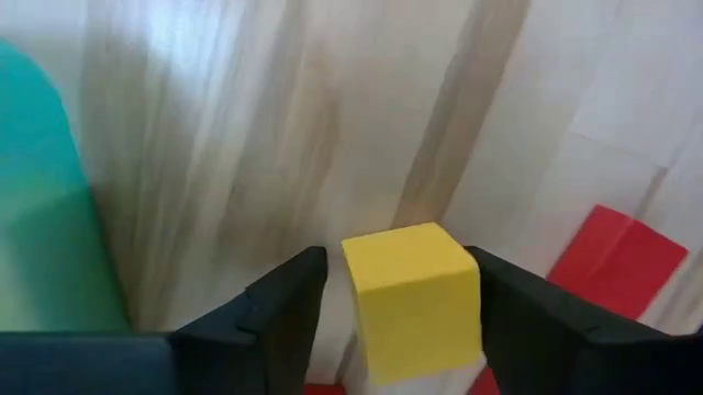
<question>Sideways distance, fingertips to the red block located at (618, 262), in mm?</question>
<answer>75 to the right</answer>
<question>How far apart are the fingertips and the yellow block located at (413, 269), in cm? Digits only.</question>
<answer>2.8</answer>
